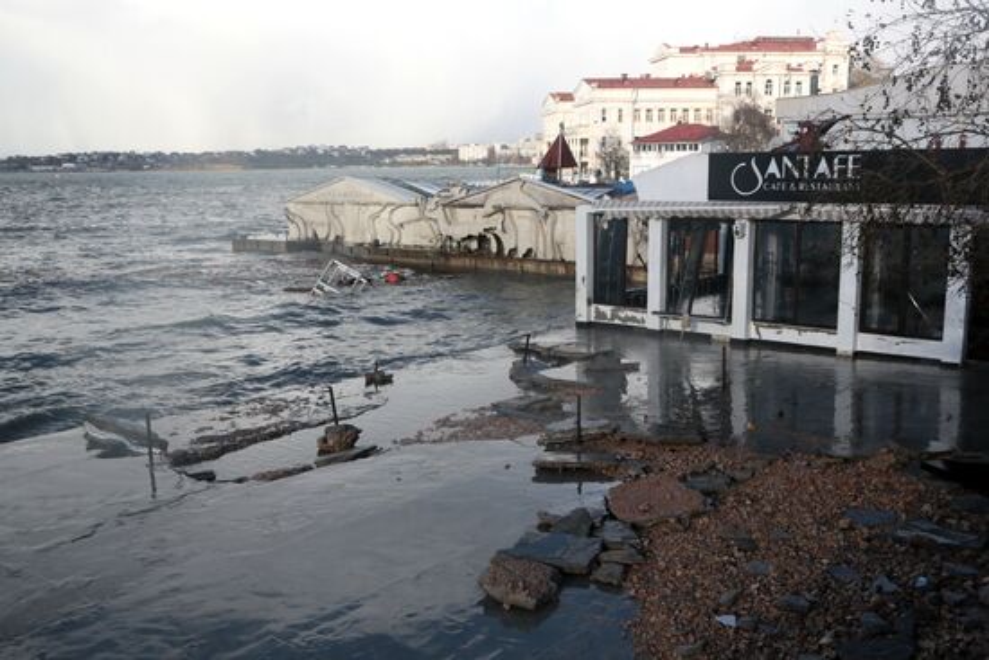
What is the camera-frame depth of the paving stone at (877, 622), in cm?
810.9
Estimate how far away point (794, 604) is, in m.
8.621
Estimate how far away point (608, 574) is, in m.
9.719
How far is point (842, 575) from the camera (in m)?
9.133
